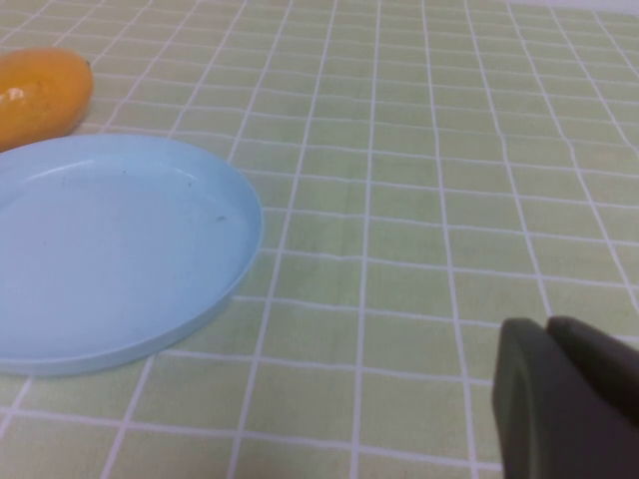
From the camera's viewpoint, the farther of the spot at pixel (336, 95) and the spot at pixel (145, 230) is the spot at pixel (336, 95).
From the camera's viewpoint, the farther of the spot at pixel (461, 439) and the blue plate seen at (101, 250) is the blue plate seen at (101, 250).
From the camera's viewpoint, the farther of the spot at pixel (253, 279) and the spot at pixel (43, 15) is the spot at pixel (43, 15).
The actual distance between the spot at pixel (145, 230) and the blue plate seen at (101, 250) is close to 2.6 cm.
Relative to the camera, the spot at pixel (243, 175) sits at a depth of 33.6 cm.
